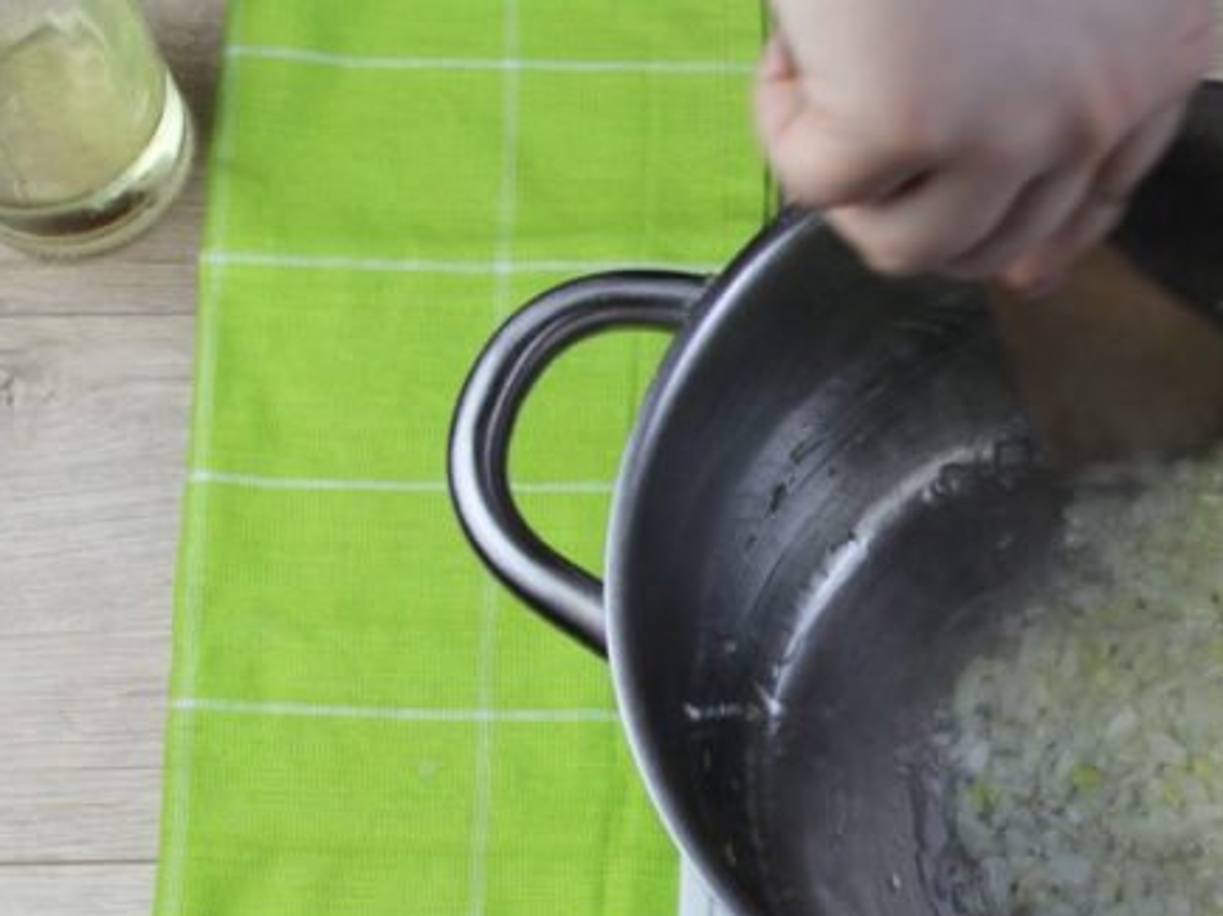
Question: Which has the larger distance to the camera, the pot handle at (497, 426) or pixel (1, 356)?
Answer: Pixel (1, 356) sits farther back.

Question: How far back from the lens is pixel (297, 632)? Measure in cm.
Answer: About 91.1 centimeters from the camera.

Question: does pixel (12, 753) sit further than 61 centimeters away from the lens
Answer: yes

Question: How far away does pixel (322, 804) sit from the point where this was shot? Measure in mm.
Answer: Pixel (322, 804) sits about 899 millimeters away.

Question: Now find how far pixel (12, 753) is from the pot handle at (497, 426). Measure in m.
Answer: Somewhere around 0.222 meters.

